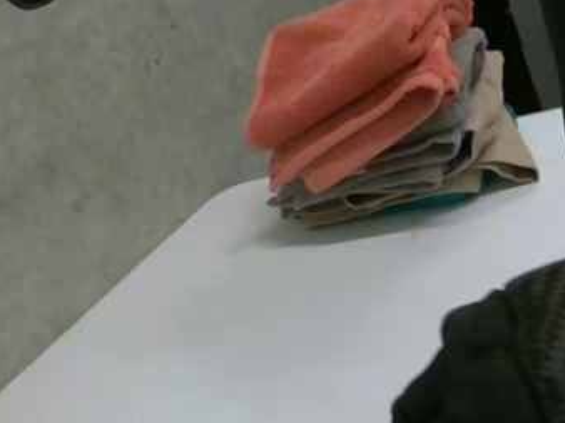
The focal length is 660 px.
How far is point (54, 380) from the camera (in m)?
0.611
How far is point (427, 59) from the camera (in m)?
0.515
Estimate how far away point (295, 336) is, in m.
0.502
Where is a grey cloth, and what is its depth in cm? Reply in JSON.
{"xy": [417, 161], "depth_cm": 55.9}
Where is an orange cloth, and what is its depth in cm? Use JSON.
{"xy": [328, 61], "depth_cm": 56.5}
